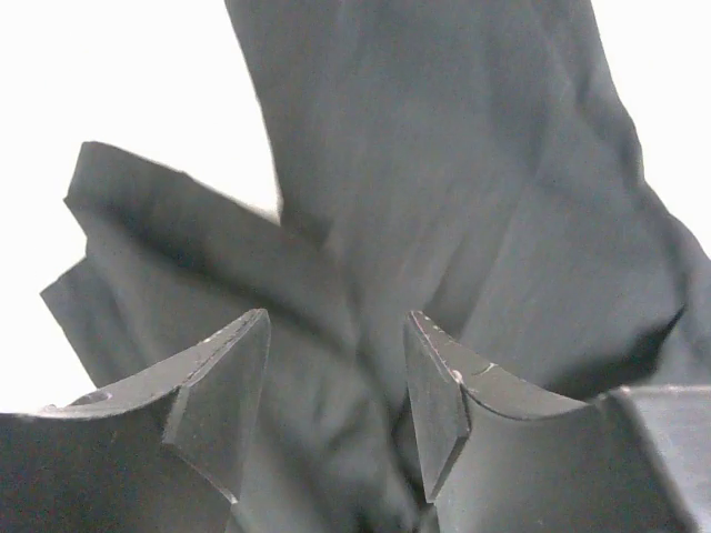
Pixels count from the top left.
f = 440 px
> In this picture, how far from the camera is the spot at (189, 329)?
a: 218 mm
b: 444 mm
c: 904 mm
a
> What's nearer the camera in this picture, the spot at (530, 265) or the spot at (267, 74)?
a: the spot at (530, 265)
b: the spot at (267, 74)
b
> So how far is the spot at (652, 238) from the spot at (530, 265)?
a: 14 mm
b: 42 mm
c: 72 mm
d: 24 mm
c
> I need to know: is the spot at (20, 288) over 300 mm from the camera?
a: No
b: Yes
a
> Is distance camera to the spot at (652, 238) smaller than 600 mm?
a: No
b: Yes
b
